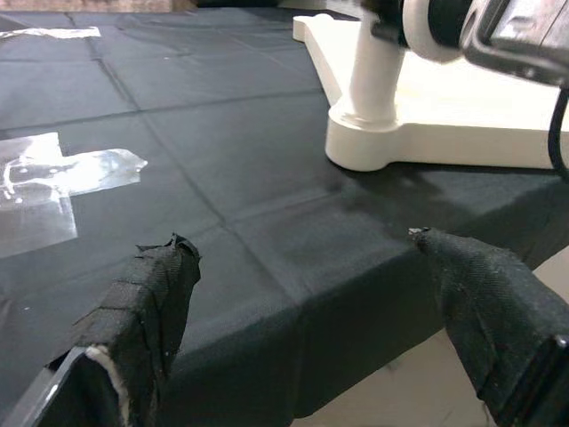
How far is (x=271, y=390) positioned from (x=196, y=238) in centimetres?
9.6

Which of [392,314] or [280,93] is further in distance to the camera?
[280,93]

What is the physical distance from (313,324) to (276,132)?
0.686 ft

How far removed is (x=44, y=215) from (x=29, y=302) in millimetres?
71

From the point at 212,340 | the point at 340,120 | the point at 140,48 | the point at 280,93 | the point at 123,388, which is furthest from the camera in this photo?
the point at 140,48

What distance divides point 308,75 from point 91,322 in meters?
0.500

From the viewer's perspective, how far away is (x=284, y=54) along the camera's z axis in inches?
23.49

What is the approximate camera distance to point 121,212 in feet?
0.785

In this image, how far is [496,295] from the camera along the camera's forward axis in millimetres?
71

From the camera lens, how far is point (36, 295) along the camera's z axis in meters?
0.183

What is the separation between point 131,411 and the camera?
0.065 meters

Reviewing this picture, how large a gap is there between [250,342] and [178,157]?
18.0 centimetres

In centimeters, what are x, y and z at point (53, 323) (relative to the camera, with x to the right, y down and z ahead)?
(-10.9, 5.5, 17.1)

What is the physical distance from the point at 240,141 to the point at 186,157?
0.053m

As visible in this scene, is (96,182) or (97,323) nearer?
(97,323)

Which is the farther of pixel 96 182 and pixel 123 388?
pixel 96 182

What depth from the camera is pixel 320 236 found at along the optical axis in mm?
233

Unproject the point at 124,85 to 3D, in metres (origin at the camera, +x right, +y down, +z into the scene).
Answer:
(-0.186, -0.142, 0.424)

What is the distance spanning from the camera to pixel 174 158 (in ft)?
0.975

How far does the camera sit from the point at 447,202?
0.896 ft

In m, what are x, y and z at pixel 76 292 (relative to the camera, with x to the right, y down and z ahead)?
(-0.106, 0.043, 0.186)

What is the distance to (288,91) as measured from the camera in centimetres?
44.9

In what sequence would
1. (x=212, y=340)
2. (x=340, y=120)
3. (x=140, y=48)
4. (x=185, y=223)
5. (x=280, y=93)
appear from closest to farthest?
(x=212, y=340)
(x=185, y=223)
(x=340, y=120)
(x=280, y=93)
(x=140, y=48)
